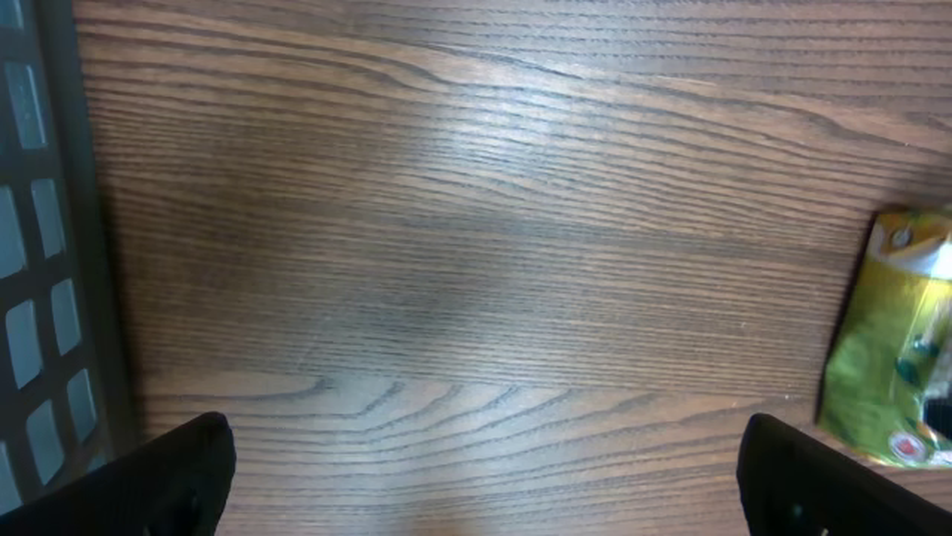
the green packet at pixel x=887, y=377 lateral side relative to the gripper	right
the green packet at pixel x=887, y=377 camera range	26 centimeters
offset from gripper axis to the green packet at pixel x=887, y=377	22 centimeters right, 9 centimeters down
